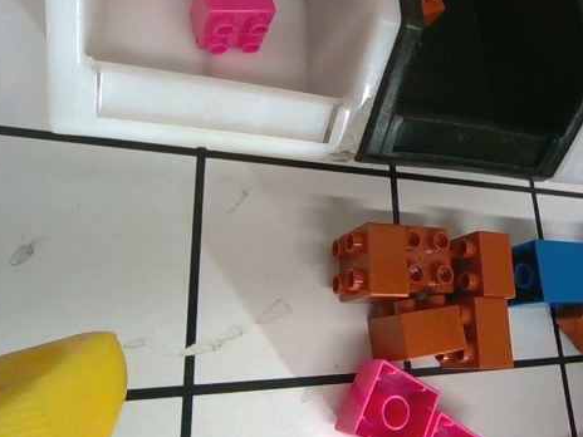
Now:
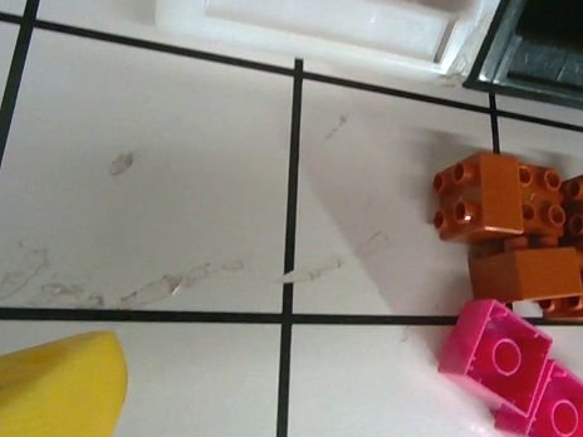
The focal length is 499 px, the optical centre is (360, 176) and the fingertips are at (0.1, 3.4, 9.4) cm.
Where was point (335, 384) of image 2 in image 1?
out of view
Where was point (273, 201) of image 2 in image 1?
[175, 277]
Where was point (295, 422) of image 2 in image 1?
out of view
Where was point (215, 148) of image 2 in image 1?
[117, 231]
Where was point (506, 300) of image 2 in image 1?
[396, 359]
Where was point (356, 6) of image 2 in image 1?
[245, 99]
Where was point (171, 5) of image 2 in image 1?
[63, 110]
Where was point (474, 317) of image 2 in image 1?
[366, 376]
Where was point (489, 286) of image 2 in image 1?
[382, 345]
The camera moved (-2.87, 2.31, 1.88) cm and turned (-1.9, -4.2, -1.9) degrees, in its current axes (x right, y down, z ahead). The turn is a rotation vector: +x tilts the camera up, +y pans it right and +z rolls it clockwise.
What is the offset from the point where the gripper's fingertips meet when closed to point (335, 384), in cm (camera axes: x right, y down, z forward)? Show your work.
Same point in image 1: out of view, so can't triangulate
Depth by eye ~ 18.2 cm
Right of the camera = (x - centre x) * depth / focal length = (335 - 360) * 18.2 / 499 = -0.9 cm
Down from the camera = (y - centre y) * depth / focal length = (384 - 176) * 18.2 / 499 = 7.6 cm
From the fingertips = (right, down, depth) - fingertips = (-0.9, 7.6, 18.2) - (0.1, 3.4, 9.4) = (-1.0, 4.2, 8.8) cm
Would closing now pinch that exact spot? no
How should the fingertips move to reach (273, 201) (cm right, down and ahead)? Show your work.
Same point in image 1: (175, 277)
Lens distortion: small
Without the rotation = (175, 277) rotated by (1.9, 4.2, 1.9) degrees = (214, 252)
Shift in x = 214 - 273 = -59 px
Pixels from centre = 214 - 360 = -146 px
Depth = (focal length * move right - pixels from centre * move ahead) / shift = (499 * (-2.87) - (-146) * 1.88) / (-59) = (-1432.13 - (-274.48)) / (-59) = -1157.65 / (-59) = 19.6 cm
Right of the camera = (x - centre x) * depth / focal length = (273 - 360) * 19.6 / 499 = -3.4 cm
Down from the camera = (y - centre y) * depth / focal length = (201 - 176) * 19.6 / 499 = 1.0 cm
From the fingertips = (right, down, depth) - fingertips = (-3.4, 1.0, 19.6) - (0.1, 3.4, 9.4) = (-3.5, -2.4, 10.2) cm
Would closing now pinch that exact spot? no
